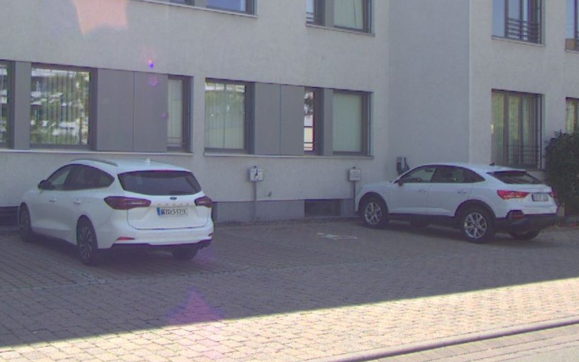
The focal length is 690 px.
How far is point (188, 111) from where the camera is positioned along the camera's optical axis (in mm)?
15758

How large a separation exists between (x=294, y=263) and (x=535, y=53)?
12.7 meters

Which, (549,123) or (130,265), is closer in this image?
(130,265)

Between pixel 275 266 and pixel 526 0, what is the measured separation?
1392 centimetres

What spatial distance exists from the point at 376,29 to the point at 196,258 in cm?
1162

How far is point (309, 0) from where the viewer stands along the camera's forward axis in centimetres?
1849

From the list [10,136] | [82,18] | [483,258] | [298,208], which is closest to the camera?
[483,258]

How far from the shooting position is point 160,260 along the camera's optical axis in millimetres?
9688

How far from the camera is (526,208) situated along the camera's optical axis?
14.5 metres

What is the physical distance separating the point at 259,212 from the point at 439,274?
7.15m

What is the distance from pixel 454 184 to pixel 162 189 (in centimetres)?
768

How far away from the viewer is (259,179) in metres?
17.2

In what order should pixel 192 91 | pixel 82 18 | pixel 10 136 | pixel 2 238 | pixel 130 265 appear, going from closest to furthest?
pixel 130 265
pixel 2 238
pixel 10 136
pixel 82 18
pixel 192 91

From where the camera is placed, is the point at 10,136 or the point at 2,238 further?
the point at 10,136

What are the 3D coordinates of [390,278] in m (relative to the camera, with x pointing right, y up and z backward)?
(1.25, -1.20, -9.30)

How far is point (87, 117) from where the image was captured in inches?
562

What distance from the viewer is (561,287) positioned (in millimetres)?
9366

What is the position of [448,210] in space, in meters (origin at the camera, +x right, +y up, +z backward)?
(3.21, -0.58, -15.16)

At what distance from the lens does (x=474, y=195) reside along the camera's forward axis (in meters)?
14.7

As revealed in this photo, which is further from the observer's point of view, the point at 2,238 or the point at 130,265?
the point at 2,238

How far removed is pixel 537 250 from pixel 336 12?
34.9ft

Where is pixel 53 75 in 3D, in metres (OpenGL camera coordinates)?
(-4.97, 2.13, -13.90)

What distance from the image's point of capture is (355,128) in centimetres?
2015
